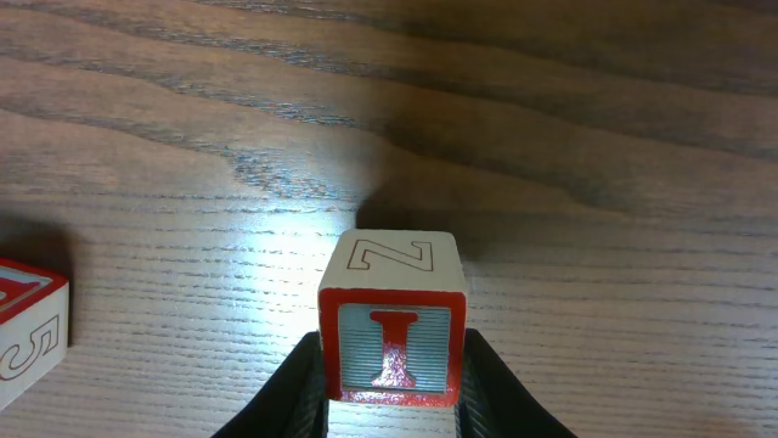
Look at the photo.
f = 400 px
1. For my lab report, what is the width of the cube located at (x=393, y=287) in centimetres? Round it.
approx. 3 cm
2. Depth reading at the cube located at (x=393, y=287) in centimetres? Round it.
approx. 8 cm
